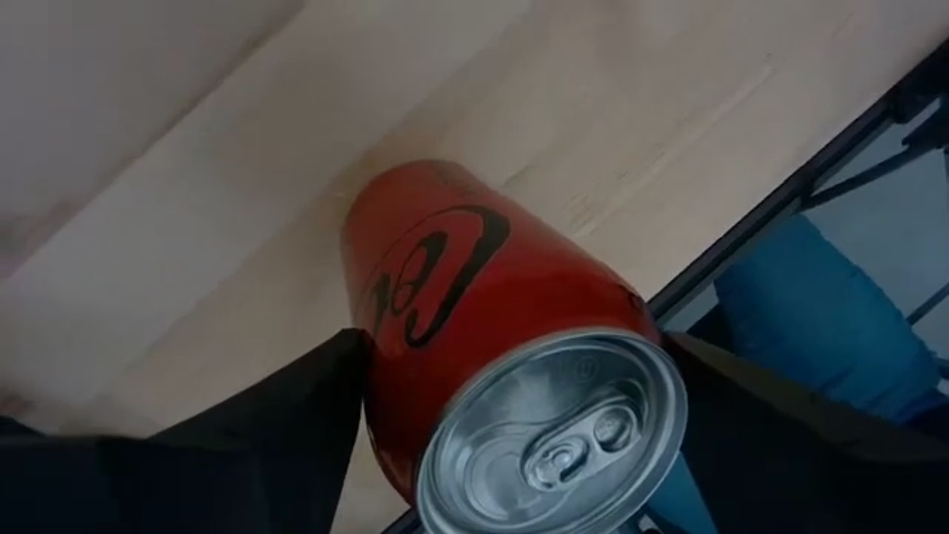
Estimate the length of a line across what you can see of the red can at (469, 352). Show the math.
True size ≈ 5.4 cm
Endpoints: (371, 368), (652, 325)
Size in the image = √((652 - 371)² + (368 - 325)²) = 284 px
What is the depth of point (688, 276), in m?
0.27
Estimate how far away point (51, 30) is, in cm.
14.4
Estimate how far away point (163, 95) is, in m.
0.16
